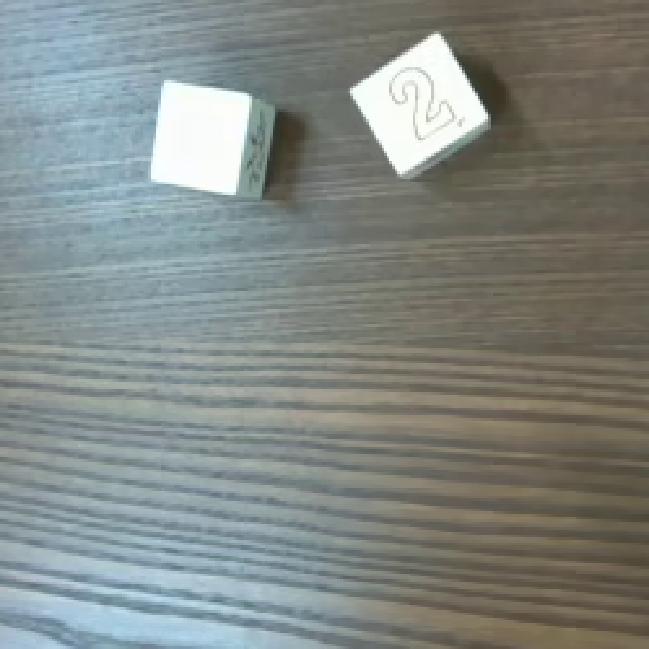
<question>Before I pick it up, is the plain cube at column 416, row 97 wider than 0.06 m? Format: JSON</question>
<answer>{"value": false}</answer>
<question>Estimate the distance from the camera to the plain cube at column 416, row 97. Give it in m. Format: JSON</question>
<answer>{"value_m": 0.241}</answer>
